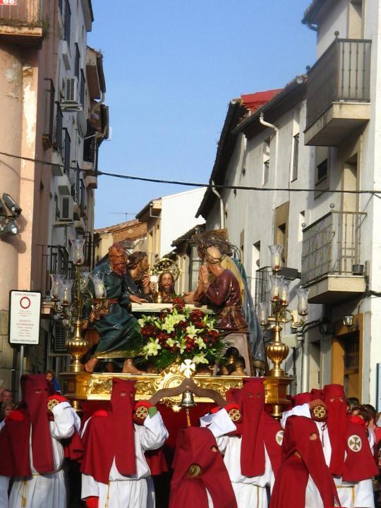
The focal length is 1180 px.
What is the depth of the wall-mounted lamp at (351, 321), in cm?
2050.0
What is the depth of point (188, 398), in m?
12.008
